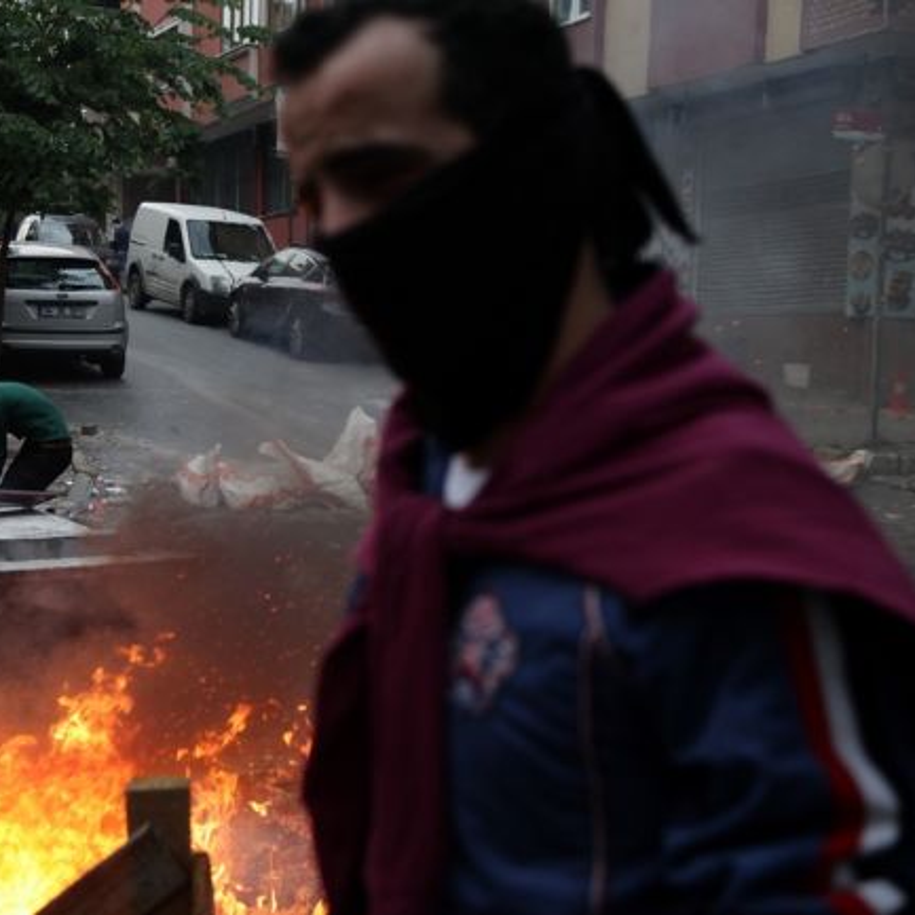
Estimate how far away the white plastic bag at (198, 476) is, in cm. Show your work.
Endpoints: (210, 448), (210, 508)
Actual span: about 25.1 cm
Span in pixels = 508 - 448 = 60 px
Focal length: about 1450 px
Depth = focal length * actual span / span in pixels = 1450 * 25.1 / 60 = 606.6 cm
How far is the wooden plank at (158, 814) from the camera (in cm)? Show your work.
Endpoints: (181, 777), (182, 856)
Actual span: about 13.9 cm
Span in pixels = sqrt((182 - 181)^2 + (856 - 777)^2) = 79 px
Depth = focal length * actual span / span in pixels = 1450 * 13.9 / 79 = 255.1 cm
